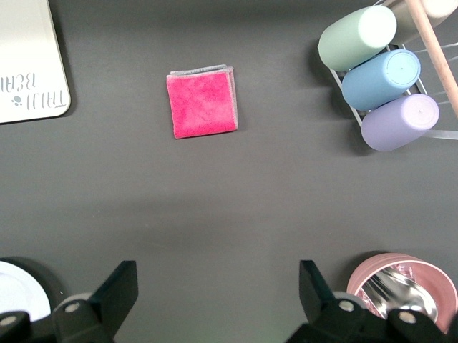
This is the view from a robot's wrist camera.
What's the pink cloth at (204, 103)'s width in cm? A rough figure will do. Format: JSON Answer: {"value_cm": 12}
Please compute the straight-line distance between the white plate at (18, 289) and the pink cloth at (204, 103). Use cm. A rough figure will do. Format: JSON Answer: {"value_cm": 56}
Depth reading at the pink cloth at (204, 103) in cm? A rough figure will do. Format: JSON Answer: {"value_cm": 51}
